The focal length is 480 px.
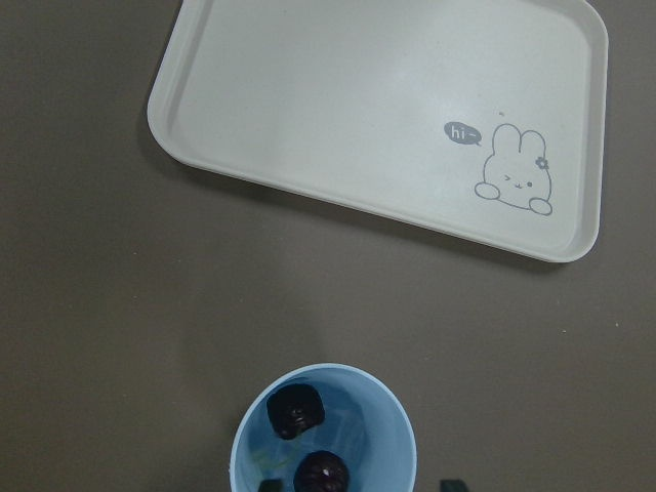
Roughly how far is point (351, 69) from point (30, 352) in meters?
0.26

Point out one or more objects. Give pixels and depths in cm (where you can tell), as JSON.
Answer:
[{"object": "light-blue cup", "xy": [249, 438]}, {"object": "cherries", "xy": [297, 411], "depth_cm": 24.0}]

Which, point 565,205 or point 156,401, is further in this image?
point 565,205

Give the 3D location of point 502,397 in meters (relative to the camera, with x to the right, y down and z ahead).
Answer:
(0.109, 0.093, 0.299)

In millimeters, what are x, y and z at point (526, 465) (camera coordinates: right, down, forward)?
(121, 133, 292)

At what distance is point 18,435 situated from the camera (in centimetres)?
24.1

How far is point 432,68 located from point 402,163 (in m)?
0.08

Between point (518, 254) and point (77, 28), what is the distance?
32.0 centimetres

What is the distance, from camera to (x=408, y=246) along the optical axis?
308mm

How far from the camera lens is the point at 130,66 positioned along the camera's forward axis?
0.30m

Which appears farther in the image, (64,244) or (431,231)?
(431,231)

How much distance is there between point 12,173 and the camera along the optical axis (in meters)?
0.27

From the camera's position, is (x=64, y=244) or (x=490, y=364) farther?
(x=490, y=364)

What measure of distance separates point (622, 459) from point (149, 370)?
30.0 cm

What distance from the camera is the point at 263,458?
0.812 ft

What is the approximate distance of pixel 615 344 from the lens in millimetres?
323

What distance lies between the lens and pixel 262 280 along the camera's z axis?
0.934ft

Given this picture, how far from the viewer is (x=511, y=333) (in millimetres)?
309
